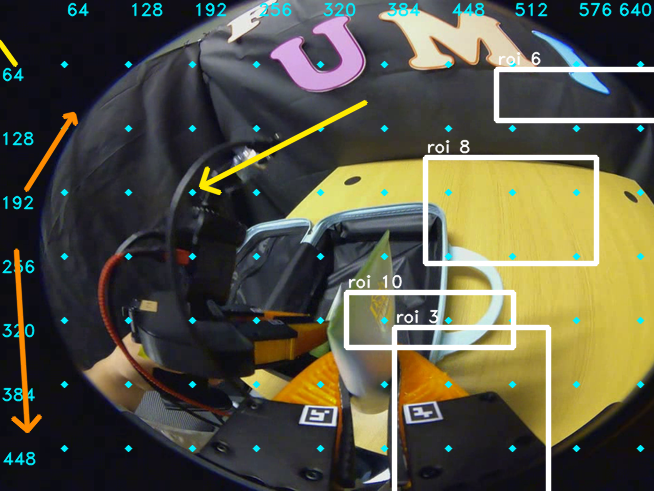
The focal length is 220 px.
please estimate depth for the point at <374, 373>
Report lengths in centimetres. Around 7.7 centimeters.
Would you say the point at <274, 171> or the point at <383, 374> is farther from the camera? The point at <274, 171> is farther.
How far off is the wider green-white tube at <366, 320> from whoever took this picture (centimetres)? The camera is 7.7 centimeters from the wider green-white tube at <366, 320>.
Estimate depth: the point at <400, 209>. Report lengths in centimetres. About 34.4 centimeters.
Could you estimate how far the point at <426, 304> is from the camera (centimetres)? The camera is 25.7 centimeters from the point at <426, 304>.
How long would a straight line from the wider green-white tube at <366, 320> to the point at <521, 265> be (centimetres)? approx 32.7 centimeters
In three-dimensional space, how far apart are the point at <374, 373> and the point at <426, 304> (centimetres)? Roughly 21.4 centimeters in a straight line.
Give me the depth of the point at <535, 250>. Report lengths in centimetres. About 23.8 centimeters from the camera.
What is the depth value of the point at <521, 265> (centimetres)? Around 23.8 centimeters.
